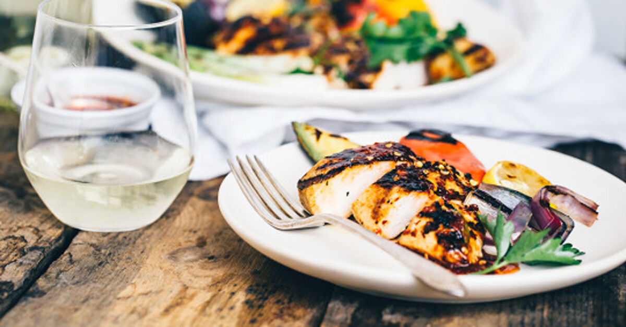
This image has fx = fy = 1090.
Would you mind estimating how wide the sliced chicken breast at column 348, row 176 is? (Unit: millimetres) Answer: ~33 millimetres
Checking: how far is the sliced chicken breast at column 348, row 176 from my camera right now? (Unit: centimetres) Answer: ~73.5 centimetres
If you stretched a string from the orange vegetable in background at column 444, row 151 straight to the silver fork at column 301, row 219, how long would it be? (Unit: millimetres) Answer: ~155 millimetres
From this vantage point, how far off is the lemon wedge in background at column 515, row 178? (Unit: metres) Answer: ~0.783 metres
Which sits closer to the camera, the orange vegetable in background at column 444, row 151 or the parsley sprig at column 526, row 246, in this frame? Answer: the parsley sprig
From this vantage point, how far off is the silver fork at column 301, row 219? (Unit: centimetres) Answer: ~71.9 centimetres
